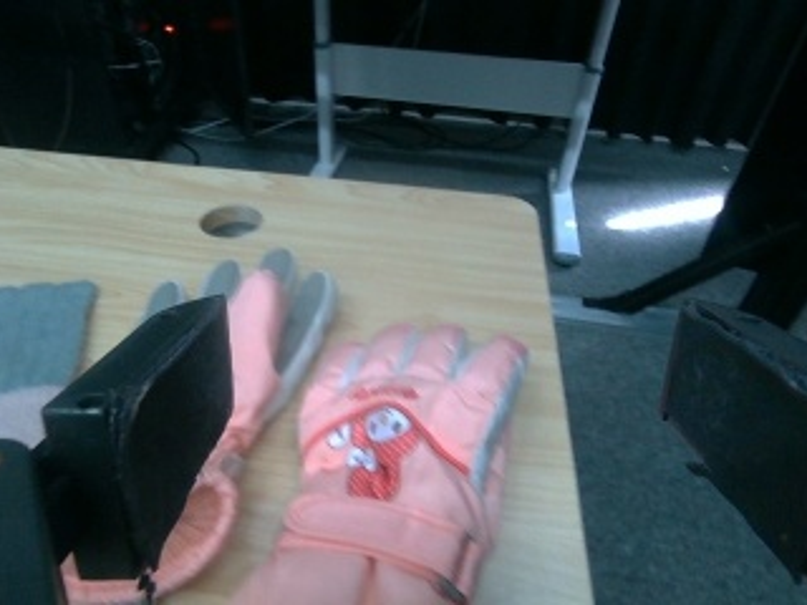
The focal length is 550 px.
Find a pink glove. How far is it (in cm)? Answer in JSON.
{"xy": [394, 510], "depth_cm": 20.4}
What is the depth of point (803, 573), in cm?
6.6
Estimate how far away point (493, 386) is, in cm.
26.0
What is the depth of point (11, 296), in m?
0.349
